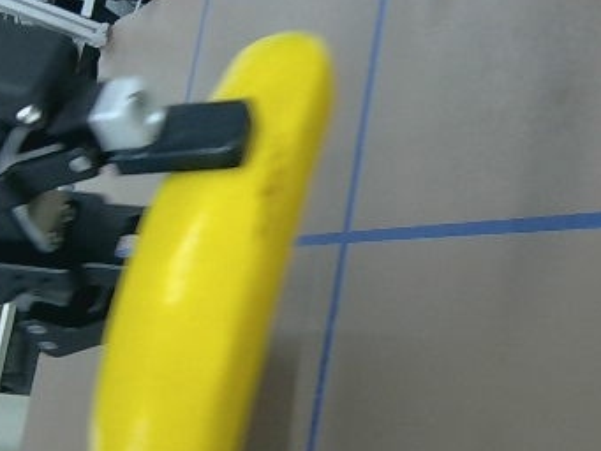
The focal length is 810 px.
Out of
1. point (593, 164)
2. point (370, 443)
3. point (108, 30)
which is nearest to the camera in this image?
point (593, 164)

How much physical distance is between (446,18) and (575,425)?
322 millimetres

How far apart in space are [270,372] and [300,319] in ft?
0.188

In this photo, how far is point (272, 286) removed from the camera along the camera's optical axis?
345mm

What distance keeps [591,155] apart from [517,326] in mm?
114

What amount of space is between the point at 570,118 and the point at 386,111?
182mm

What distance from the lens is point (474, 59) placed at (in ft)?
1.917

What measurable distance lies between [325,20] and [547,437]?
448 mm

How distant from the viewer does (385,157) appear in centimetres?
64.3

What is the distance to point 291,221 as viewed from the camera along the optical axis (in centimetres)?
35.1

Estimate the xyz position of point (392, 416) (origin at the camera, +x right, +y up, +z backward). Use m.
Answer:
(0.065, -0.136, -0.571)

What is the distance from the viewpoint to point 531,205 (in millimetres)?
512

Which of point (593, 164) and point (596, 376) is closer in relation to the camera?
point (596, 376)

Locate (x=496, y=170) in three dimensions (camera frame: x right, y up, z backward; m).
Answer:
(0.132, 0.038, -0.544)

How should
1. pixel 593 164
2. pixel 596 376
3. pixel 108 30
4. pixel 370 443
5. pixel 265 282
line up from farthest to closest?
pixel 108 30, pixel 370 443, pixel 593 164, pixel 596 376, pixel 265 282

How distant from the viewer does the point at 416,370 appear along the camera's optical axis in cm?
56.2

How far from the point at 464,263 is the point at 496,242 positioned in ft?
0.095

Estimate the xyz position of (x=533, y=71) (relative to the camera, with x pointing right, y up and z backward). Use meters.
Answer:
(0.155, 0.103, -0.536)

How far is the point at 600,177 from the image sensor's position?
1.559 feet

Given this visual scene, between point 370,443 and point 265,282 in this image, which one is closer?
point 265,282

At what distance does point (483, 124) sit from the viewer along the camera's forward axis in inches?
22.18

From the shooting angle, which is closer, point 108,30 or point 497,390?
point 497,390

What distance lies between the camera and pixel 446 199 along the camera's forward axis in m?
0.576
